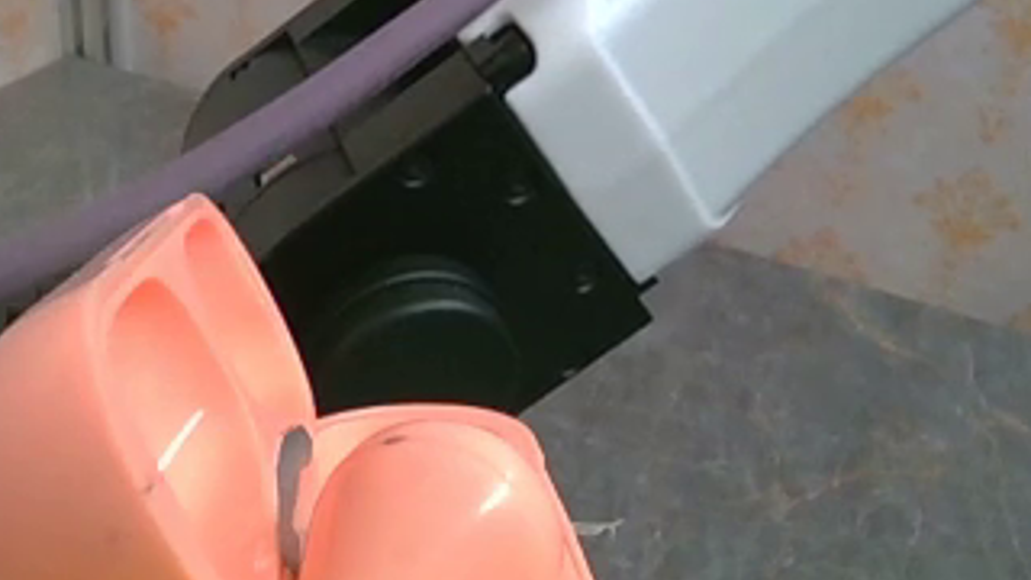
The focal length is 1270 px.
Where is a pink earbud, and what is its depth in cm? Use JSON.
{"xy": [430, 571], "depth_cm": 6.6}
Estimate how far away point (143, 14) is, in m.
0.941
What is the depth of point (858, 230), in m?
0.766
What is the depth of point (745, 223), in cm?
79.7
